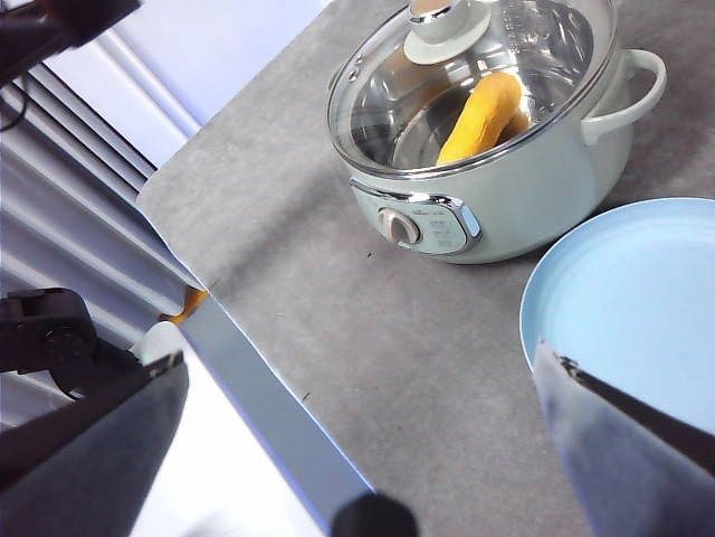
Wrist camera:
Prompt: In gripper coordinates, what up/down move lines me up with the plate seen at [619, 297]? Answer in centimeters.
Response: Down: 8.7cm

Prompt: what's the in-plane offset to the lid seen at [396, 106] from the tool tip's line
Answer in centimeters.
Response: Right: 3.0cm, up: 4.0cm

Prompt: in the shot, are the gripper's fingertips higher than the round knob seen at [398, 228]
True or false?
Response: False

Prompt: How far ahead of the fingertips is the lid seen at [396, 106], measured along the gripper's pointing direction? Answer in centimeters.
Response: 40.0cm

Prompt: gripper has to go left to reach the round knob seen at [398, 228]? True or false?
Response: False

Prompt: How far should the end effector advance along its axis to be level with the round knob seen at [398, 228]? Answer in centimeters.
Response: 27.8cm

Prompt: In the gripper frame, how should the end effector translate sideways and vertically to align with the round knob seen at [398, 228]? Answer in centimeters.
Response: Right: 2.7cm, down: 4.7cm

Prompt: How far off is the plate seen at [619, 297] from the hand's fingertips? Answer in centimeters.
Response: 31.3cm

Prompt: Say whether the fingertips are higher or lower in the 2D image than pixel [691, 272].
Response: Lower

